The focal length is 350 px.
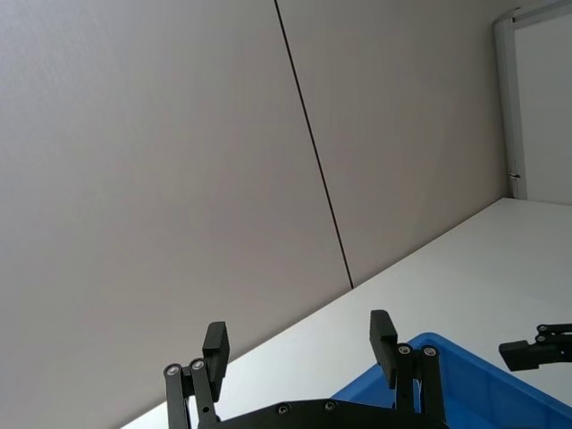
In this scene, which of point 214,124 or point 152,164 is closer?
point 152,164

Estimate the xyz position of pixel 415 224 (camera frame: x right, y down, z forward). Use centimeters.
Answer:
(23.7, 2.9, 65.4)

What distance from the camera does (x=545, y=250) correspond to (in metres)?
0.546

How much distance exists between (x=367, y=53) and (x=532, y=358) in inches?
18.62

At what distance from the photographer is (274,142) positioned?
1.656 ft

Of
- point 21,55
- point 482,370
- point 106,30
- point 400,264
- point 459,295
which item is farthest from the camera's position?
point 400,264

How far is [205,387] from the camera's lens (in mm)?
145

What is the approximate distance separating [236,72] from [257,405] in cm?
42.0

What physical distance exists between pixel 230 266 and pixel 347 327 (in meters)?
0.190

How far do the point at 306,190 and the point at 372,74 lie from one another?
0.218 meters

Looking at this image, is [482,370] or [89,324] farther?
[89,324]

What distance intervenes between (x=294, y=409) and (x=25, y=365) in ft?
1.373

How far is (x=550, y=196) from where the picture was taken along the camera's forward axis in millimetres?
665

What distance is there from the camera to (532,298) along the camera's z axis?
0.461 meters

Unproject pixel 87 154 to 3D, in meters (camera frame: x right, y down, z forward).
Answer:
(-0.229, -0.063, 0.400)

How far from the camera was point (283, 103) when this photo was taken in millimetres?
503

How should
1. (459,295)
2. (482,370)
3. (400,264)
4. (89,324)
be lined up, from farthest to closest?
(400,264) → (459,295) → (89,324) → (482,370)

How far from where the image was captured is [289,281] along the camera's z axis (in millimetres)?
546

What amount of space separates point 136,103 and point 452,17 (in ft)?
1.838

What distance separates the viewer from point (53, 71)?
37.6 centimetres

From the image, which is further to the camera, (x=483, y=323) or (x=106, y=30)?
(x=483, y=323)

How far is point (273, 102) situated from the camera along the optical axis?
49.6 centimetres

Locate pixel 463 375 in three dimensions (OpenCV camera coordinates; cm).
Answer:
(16.5, 15.6, 32.6)
